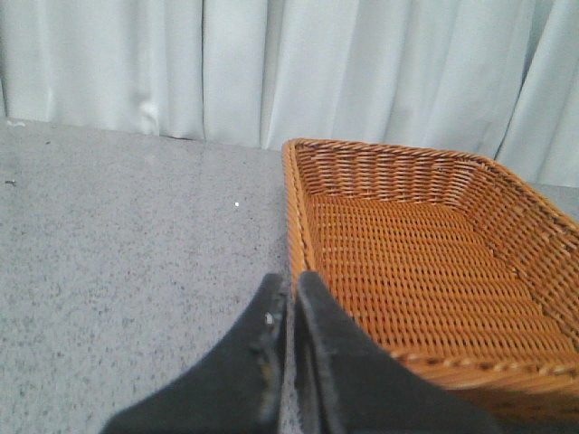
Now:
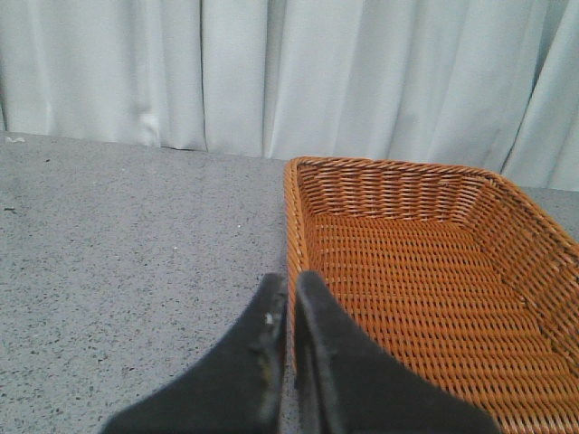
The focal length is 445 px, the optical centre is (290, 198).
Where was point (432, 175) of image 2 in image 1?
[426, 159]
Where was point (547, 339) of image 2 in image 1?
[538, 304]
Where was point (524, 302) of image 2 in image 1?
[515, 273]
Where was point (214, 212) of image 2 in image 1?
[213, 192]
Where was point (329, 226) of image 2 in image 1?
[326, 205]
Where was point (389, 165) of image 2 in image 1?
[384, 148]
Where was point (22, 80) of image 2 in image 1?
[24, 67]
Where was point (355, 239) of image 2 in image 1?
[351, 216]
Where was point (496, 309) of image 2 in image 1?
[488, 277]
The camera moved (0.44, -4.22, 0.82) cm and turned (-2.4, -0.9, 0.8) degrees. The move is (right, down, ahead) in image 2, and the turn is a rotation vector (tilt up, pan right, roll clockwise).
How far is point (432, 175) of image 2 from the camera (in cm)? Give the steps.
Match in image 1: (426, 159)
Lens distortion: small
Without the rotation = (426, 159) rotated by (2.4, 0.9, -0.8) degrees = (434, 138)
Parallax in y = 138 - 175 = -37 px
Pixels from centre = 138 - 198 = -60 px
Depth = (focal length * move down - pixels from centre * move ahead) / parallax = (445 * (-4.22) - (-60) * 0.82) / (-37) = (-1877.9 - (-49.2)) / (-37) = -1828.7 / (-37) = 49.4 cm
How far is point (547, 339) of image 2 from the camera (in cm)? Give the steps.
Match in image 1: (538, 304)
Lens distortion: small
Without the rotation = (538, 304) rotated by (2.4, 0.9, -0.8) degrees = (546, 282)
Parallax in y = 282 - 339 = -57 px
Pixels from centre = 282 - 198 = 84 px
Depth = (focal length * move down - pixels from centre * move ahead) / parallax = (445 * (-4.22) - 84 * 0.82) / (-57) = (-1877.9 - 68.88) / (-57) = -1946.78 / (-57) = 34.2 cm
